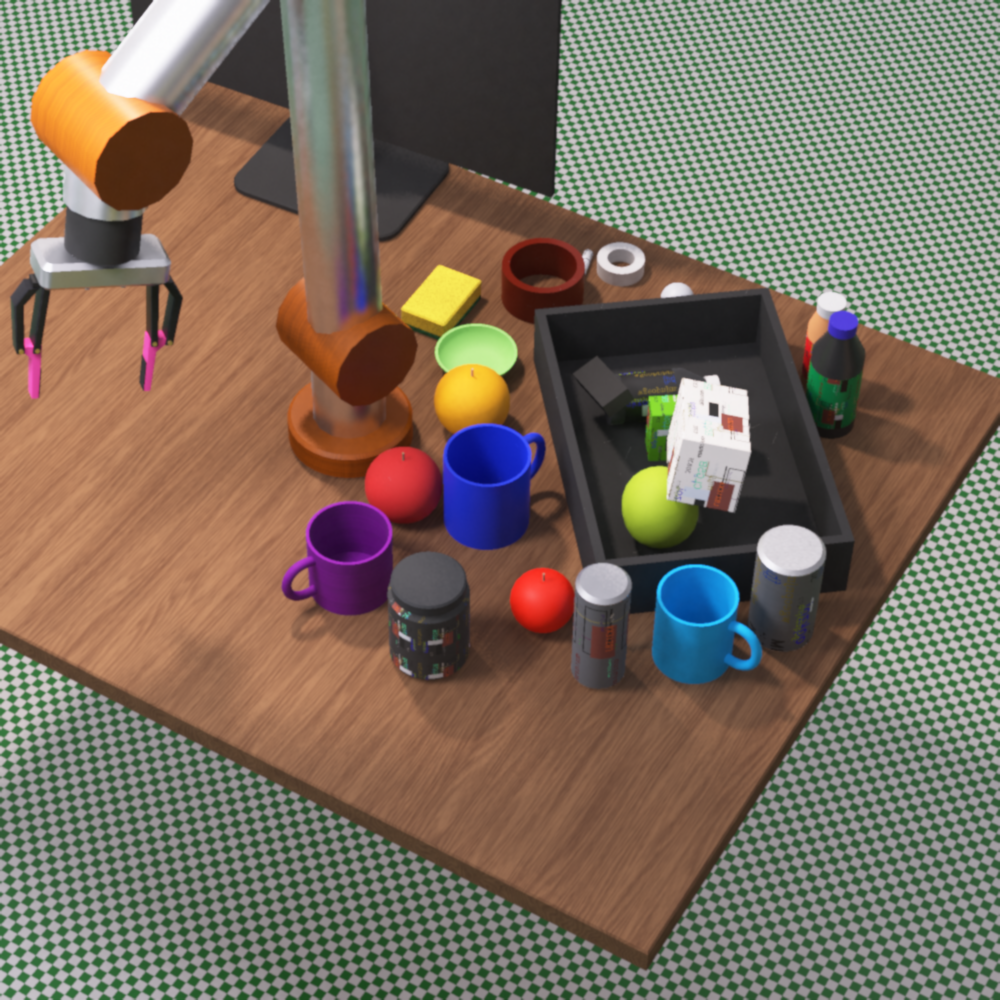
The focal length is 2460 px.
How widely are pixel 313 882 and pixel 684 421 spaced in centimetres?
105.4

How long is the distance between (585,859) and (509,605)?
0.32 m

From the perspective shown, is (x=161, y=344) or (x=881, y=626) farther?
(x=881, y=626)

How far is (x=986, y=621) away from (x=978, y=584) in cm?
7.1

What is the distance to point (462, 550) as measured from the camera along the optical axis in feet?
8.30

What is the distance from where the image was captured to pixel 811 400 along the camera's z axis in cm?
262.5

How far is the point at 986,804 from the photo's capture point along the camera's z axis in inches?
130.41

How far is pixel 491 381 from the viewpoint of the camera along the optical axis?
260.1 centimetres

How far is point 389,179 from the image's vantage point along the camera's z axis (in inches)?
115.05

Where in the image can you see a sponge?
(441, 302)

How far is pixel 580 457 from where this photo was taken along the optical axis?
8.267 feet

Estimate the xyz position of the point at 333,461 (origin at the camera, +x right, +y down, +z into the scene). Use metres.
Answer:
(-0.174, -0.040, 2.578)

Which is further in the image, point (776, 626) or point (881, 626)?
point (881, 626)

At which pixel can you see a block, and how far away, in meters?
[603,386], 2.593 meters

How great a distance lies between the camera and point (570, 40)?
447.4 cm

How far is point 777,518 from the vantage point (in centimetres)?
256.3

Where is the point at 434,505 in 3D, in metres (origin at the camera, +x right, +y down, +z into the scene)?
(-0.067, 0.006, 2.530)

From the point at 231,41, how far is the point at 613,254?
2.562ft

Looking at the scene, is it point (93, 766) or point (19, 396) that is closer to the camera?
point (19, 396)
